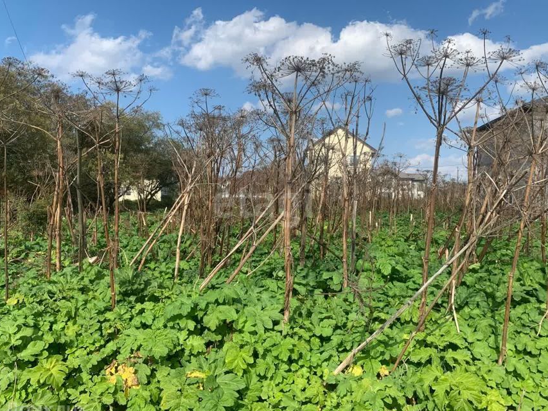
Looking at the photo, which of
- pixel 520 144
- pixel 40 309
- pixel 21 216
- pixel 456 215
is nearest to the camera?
pixel 40 309

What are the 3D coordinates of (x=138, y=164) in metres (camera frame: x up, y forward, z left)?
(1.50, 14.02, 4.90)

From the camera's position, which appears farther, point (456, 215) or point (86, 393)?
point (456, 215)

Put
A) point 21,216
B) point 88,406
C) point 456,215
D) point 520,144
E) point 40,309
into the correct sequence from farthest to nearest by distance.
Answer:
point 456,215
point 21,216
point 520,144
point 40,309
point 88,406

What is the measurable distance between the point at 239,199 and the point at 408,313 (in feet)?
11.1

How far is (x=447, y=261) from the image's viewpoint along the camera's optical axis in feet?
8.22

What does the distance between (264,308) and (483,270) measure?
244 cm

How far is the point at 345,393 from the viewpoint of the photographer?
8.63 feet

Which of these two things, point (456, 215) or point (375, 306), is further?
point (456, 215)

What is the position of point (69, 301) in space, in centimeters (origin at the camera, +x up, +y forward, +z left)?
(-88, 353, 186)

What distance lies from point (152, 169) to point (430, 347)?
16.5 metres

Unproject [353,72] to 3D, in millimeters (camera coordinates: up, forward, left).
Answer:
(1270, 3756, -751)

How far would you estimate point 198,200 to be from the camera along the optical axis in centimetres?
506

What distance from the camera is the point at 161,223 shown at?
15.1 ft

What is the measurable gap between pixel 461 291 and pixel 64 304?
3.51 metres

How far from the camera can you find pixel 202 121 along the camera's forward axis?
4666mm

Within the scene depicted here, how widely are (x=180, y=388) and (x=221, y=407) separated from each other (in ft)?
1.20

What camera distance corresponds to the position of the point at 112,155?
1494 cm

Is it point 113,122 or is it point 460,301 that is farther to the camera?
point 113,122

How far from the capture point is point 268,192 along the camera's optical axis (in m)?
6.57

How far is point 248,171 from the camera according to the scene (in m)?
5.64

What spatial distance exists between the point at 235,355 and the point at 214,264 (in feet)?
6.74

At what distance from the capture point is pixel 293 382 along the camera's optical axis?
9.23 ft
